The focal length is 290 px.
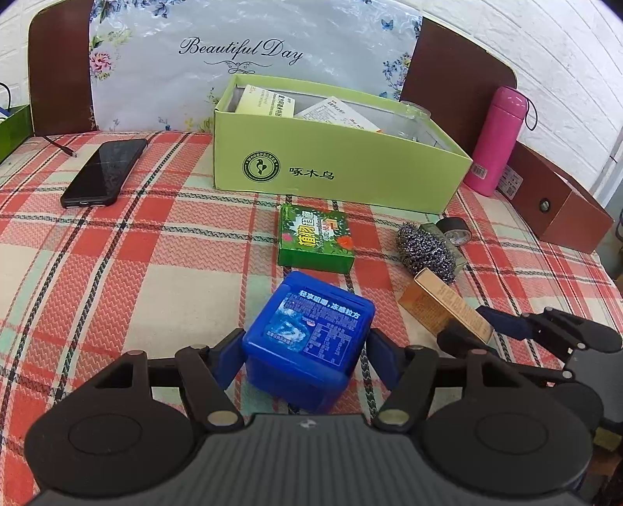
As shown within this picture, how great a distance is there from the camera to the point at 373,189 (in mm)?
301

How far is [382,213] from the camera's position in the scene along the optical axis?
312 millimetres

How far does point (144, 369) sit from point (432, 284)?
202 mm

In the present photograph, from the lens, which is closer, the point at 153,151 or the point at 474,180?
the point at 153,151

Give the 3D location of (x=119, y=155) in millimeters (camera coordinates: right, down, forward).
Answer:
(-232, -133, 284)

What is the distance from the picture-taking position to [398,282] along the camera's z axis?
249 millimetres

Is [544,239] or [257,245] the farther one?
[544,239]

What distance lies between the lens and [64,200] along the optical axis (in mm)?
217

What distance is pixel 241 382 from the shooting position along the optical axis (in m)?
0.161

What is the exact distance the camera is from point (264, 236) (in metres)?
0.249

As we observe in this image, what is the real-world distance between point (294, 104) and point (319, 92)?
3.9 cm

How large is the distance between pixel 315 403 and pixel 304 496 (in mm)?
92

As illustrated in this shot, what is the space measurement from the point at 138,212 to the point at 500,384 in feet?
0.950

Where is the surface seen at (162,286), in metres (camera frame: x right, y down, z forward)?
(-0.107, 0.017, 0.195)

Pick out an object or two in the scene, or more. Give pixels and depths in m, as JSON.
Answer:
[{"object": "blue box", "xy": [307, 350], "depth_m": 0.121}, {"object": "plaid cloth", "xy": [116, 272], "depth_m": 0.192}]

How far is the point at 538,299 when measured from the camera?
0.284 m

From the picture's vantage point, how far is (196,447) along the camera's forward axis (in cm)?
5.0

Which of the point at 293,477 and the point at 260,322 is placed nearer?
the point at 293,477
